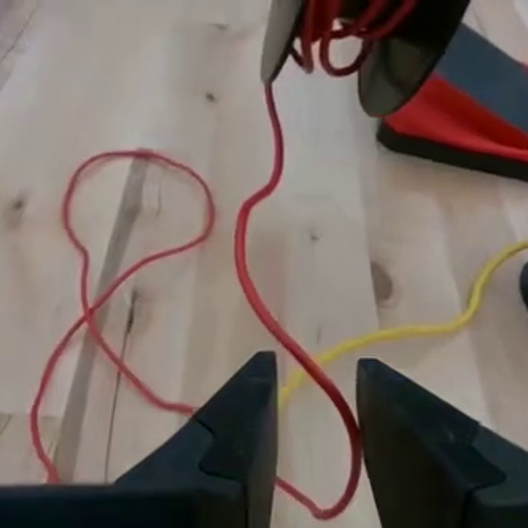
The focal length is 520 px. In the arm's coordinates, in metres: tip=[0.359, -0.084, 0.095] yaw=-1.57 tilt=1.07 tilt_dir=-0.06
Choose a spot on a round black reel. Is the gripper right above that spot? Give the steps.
Round black reel: at (404, 56)
Going straight down, the gripper lands at: (269, 520)
Gap right in the image ~ 0.020 m
Gap up in the image ~ 0.074 m
Image right, in the arm's axes = (cos(yaw), sin(yaw)) = (cos(-1.57), sin(-1.57)) = (0.001, -1.000)
Image up, in the arm's axes = (-sin(yaw), cos(yaw)) = (1.000, 0.001)
Move = gap right * image right + gap up * image up = 0.020 * (0.001, -1.000) + 0.074 * (1.000, 0.001) = (0.074, -0.020) m
Goal = tip + move = (0.359, -0.084) + (0.074, -0.020) = (0.433, -0.104) m
Length of the move = sqrt(0.074**2 + (-0.020)**2) = 0.077 m
Lined up (within 0.02 m)? 0.077 >= 0.02, so no
